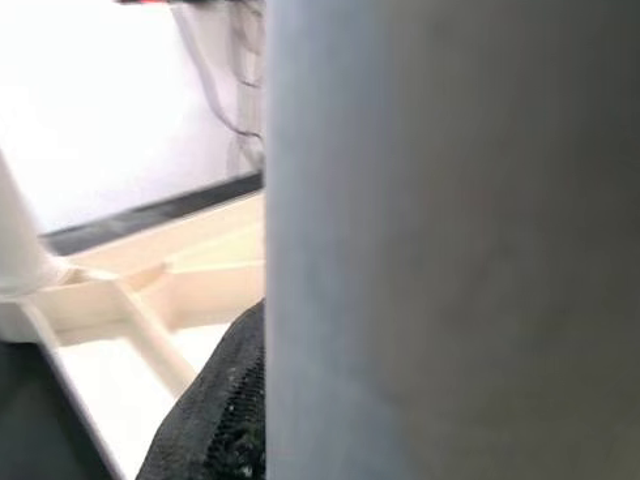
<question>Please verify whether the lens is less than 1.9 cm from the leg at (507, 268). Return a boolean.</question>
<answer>false</answer>
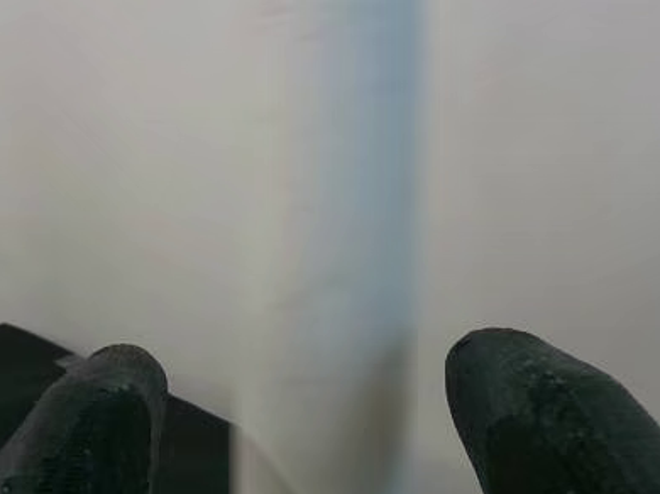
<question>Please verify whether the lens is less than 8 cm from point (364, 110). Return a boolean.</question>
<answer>false</answer>
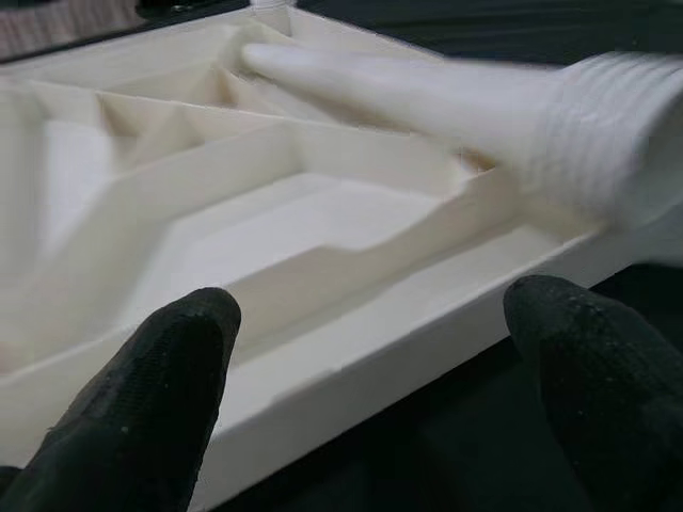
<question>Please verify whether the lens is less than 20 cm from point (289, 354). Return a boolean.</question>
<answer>true</answer>
